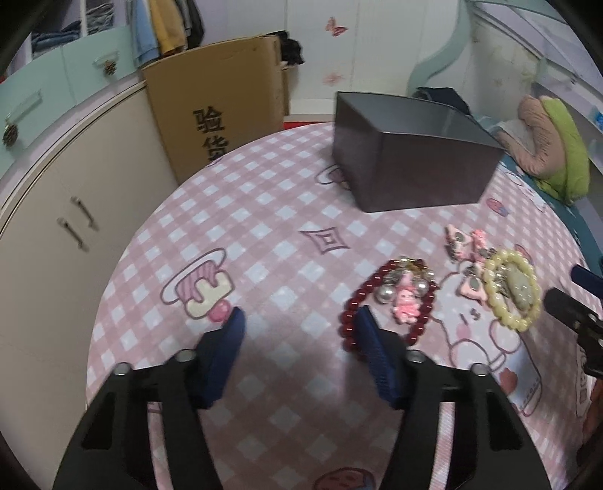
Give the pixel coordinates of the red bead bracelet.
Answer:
[388,302]

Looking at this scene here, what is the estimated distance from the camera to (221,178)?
203 millimetres

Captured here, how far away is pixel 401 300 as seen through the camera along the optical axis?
0.126m

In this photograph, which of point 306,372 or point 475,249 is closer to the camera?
point 306,372

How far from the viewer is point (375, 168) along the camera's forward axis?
0.141 metres

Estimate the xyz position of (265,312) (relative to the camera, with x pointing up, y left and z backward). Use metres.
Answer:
(-0.034, 0.021, -0.128)

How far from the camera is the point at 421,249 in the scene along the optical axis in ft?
0.503

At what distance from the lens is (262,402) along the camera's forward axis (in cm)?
9.8

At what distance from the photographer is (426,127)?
20.8 cm

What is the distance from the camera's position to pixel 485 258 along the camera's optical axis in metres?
0.141

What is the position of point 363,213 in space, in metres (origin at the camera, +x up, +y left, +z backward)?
(0.031, -0.047, -0.174)

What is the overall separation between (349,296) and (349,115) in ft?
0.432

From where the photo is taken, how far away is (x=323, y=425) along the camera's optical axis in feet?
0.300

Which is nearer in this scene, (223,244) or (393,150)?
(393,150)

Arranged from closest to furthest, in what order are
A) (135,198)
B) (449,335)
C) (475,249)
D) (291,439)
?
1. (291,439)
2. (449,335)
3. (475,249)
4. (135,198)

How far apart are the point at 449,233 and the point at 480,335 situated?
0.272 feet

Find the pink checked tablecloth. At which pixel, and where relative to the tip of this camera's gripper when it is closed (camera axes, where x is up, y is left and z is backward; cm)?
(264, 226), offset (5.4, 2.7, -3.5)

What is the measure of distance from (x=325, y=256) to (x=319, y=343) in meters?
0.056

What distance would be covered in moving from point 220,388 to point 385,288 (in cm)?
10.4
